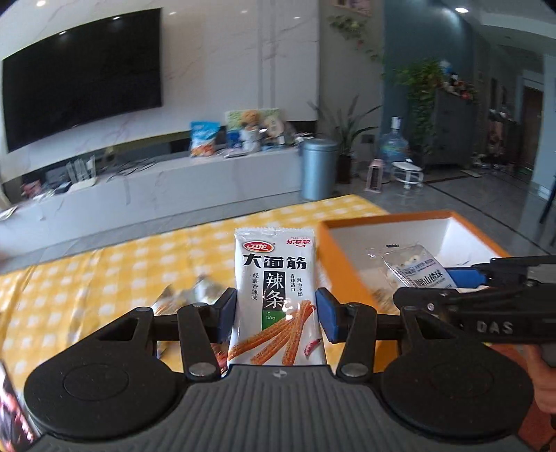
<question>Which lies at the greater depth: the spicy-strip packet @ column 276, row 289 or point column 456, row 111?</question>
<answer>point column 456, row 111</answer>
<question>Where along the depth axis is point column 344, row 179, counting from the camera, in meters? No need to be exact. Number only.</question>
<answer>2.1</answer>
<question>Point column 97, row 386 and the checked tablecloth @ column 104, row 275: which one is nearer to the camera?</question>
<answer>point column 97, row 386</answer>
